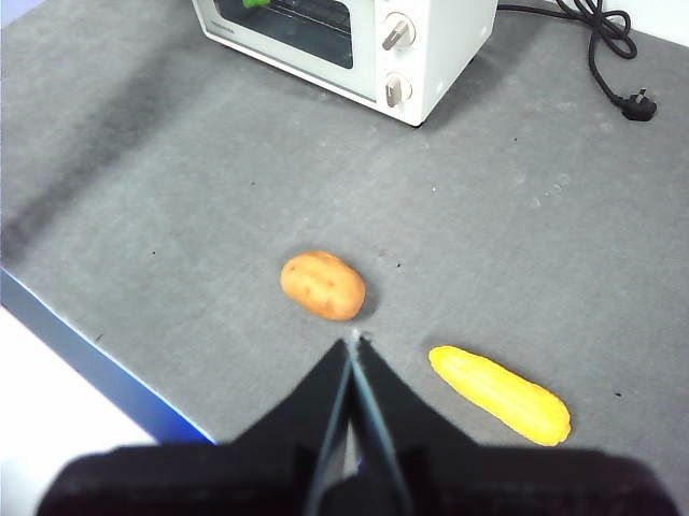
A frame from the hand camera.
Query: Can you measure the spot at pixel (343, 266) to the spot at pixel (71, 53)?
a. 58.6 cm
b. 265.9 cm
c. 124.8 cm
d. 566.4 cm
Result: a.
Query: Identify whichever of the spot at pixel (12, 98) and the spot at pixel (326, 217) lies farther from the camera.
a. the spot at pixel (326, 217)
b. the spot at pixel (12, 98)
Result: b.
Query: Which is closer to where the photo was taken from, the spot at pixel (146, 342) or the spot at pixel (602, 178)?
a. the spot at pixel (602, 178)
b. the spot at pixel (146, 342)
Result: b.
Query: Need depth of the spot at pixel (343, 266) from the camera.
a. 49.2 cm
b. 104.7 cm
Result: a.
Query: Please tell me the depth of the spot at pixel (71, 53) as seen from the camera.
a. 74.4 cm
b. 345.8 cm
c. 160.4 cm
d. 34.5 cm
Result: a.
